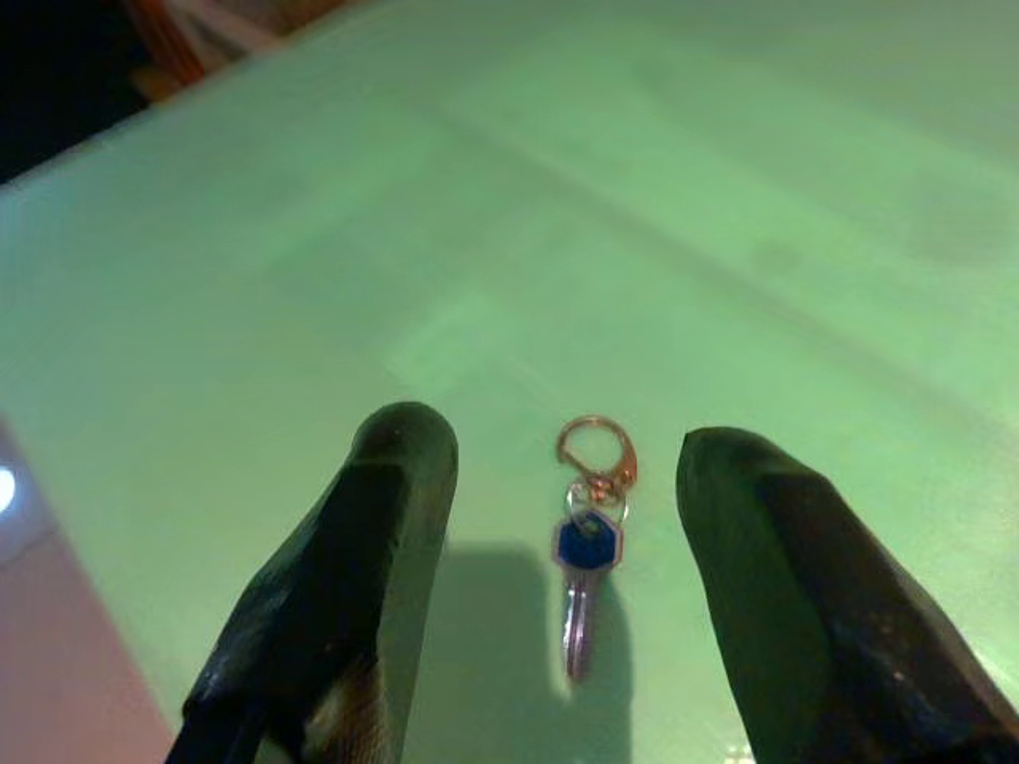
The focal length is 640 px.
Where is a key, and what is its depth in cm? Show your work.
Location: (589, 540)
Opposite edges: (588, 510), (588, 667)
Size in pixels = 667 - 510 = 157 px
Real size ~ 4.4 cm
Distance = focal length * real size / size in pixels = 640 * 4.4 / 157 = 17.9 cm
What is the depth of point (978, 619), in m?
0.164
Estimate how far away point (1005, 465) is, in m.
0.189
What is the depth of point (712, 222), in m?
0.254
